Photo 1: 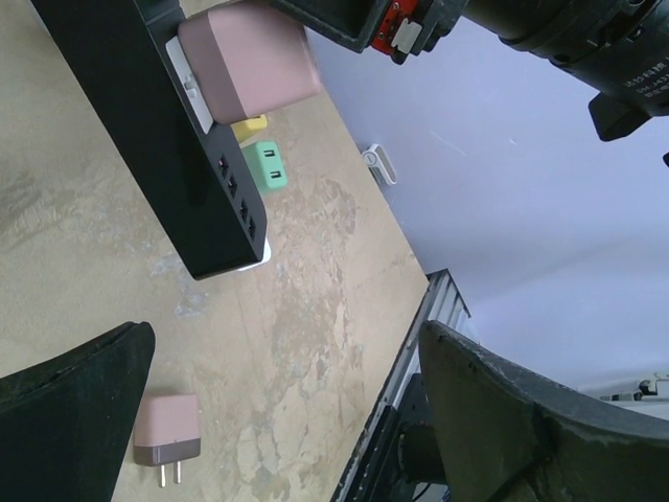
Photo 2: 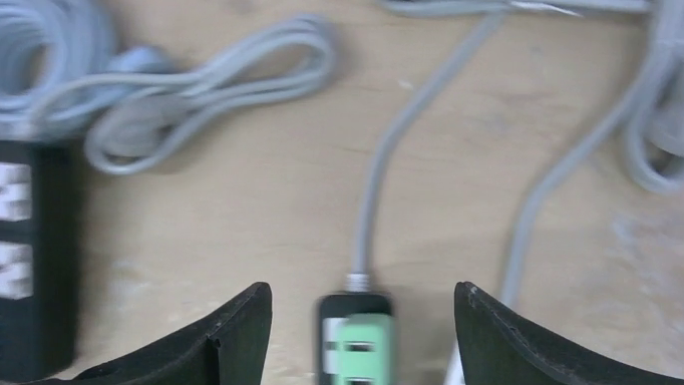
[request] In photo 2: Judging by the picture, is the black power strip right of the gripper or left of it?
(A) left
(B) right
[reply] (A) left
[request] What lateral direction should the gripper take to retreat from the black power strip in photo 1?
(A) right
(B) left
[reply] (A) right
